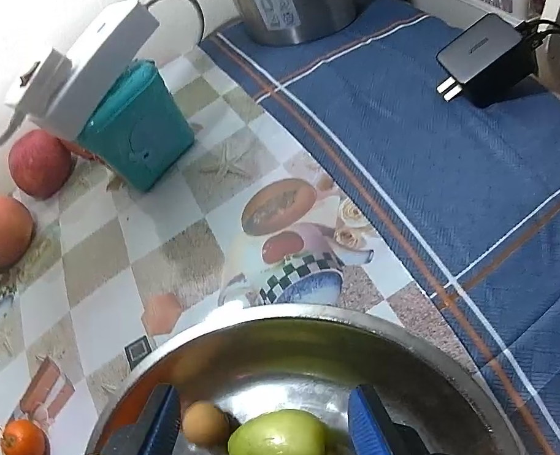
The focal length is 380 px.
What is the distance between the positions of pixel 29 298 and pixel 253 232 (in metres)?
0.228

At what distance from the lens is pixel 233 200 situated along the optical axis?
269mm

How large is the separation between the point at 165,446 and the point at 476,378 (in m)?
0.153

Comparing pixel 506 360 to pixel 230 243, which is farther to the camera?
pixel 230 243

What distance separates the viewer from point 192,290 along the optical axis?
0.784 feet

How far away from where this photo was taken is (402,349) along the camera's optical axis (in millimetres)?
153

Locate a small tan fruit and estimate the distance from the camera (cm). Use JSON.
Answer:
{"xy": [203, 424], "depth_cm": 17.1}

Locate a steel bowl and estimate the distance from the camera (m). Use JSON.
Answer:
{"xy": [448, 359], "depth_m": 0.144}

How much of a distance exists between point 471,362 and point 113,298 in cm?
24.2

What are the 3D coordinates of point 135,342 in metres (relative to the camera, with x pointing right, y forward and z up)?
(-0.097, 0.231, -0.075)

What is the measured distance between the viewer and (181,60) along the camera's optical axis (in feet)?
1.374

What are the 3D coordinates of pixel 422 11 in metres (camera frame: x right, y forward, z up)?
(0.154, 0.342, 0.241)

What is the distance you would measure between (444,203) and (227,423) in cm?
18.2

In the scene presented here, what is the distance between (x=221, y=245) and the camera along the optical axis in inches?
9.89

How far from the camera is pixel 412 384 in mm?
157

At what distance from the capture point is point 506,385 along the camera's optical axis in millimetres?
155

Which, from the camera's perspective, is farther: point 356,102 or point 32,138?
point 32,138

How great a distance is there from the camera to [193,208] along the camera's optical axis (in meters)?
0.278
